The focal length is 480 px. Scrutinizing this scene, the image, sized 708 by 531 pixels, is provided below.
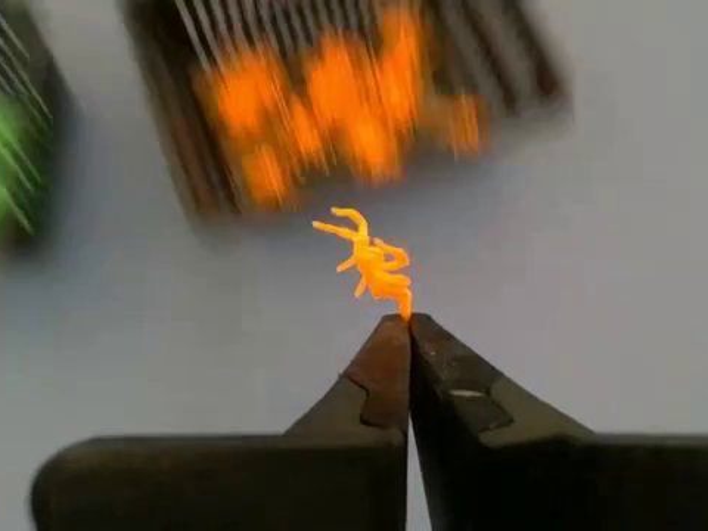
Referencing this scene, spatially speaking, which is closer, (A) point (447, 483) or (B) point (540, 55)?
(A) point (447, 483)

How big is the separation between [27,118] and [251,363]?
0.494 ft

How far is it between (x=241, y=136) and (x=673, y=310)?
22.3 cm

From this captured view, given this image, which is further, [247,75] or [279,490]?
[247,75]

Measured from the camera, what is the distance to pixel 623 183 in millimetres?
241

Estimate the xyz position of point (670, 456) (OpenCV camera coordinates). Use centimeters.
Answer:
(2.3, 1.4, 3.4)

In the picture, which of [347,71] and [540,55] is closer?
[540,55]

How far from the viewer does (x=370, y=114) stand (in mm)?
223

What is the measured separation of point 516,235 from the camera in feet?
0.763

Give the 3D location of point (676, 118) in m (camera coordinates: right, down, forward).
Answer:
(0.171, -0.078, 0.250)

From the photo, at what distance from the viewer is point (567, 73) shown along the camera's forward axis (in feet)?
0.825

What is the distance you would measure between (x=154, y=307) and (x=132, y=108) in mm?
99

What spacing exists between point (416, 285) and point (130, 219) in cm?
13.7

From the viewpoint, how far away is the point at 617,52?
0.256m

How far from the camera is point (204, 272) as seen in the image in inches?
8.67

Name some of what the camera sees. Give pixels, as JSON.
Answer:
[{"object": "tiny orange spider trinket", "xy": [368, 258]}]

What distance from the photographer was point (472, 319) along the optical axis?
0.223m

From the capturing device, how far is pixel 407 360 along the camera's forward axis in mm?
81
